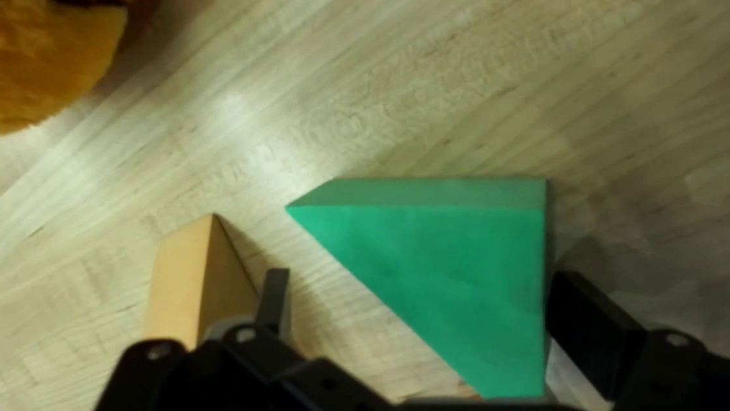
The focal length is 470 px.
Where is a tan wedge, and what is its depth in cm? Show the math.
Pixel: (198, 279)
Edges: (144, 313), (239, 257)
Size in the image = √((239 − 144)² + (313 − 257)²) = 110 px
Physical size ≈ 4.4 cm
Distance from the camera = focal length × physical size / size in the image = 470 × 4.4 / 110 = 18.8 cm
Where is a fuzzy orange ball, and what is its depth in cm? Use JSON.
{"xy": [4, 65], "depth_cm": 13.8}
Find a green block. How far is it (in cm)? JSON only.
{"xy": [456, 279], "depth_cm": 13.5}
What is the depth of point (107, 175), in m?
0.225
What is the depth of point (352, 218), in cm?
14.0
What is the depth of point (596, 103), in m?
0.139
